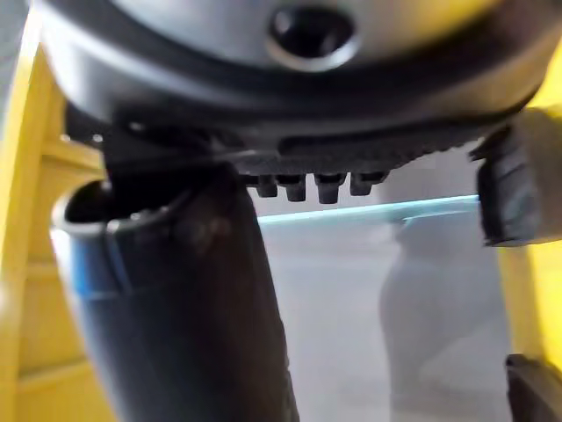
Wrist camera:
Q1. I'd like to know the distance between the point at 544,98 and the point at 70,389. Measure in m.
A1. 0.204

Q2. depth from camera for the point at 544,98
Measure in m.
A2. 0.082

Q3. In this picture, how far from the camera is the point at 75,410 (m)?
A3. 0.109

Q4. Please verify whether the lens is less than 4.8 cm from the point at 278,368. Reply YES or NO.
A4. NO.

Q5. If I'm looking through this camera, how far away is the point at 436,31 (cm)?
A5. 4.0

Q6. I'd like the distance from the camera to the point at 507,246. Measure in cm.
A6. 7.1

